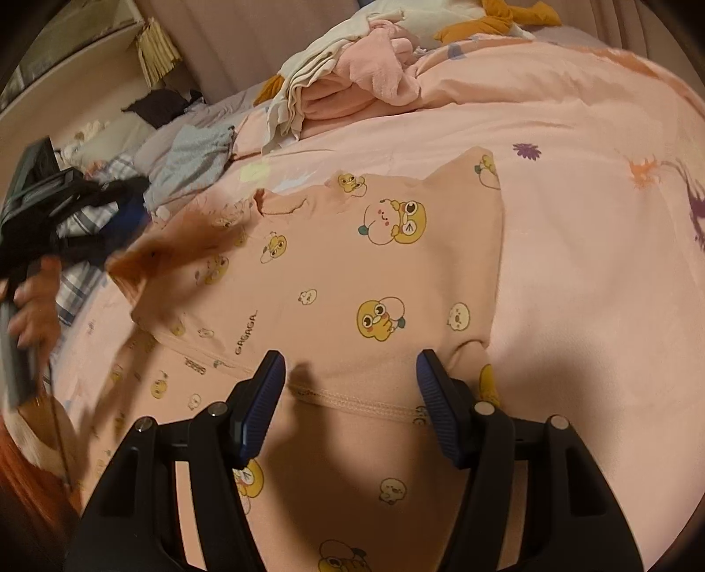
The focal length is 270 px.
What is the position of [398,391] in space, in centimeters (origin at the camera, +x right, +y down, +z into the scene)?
(1.9, 4.4, 10.7)

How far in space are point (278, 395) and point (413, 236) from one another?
11.5cm

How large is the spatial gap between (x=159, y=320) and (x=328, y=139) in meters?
0.289

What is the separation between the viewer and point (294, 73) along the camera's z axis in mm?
286

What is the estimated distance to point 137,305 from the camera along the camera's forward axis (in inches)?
9.43

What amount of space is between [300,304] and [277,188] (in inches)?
7.68

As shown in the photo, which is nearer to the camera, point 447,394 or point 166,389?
point 447,394

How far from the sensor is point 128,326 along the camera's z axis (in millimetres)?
261

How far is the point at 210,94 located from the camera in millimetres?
1099

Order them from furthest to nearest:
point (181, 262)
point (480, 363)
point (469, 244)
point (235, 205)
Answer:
point (235, 205) → point (181, 262) → point (469, 244) → point (480, 363)

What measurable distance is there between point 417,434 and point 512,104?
354 mm

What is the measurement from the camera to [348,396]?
11.3 centimetres

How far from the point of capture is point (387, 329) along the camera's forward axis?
127mm

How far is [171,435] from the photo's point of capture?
0.062 metres

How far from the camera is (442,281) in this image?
0.436 feet

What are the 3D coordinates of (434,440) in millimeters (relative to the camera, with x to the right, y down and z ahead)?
(32, 60, 89)

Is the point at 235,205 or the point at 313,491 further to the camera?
the point at 235,205
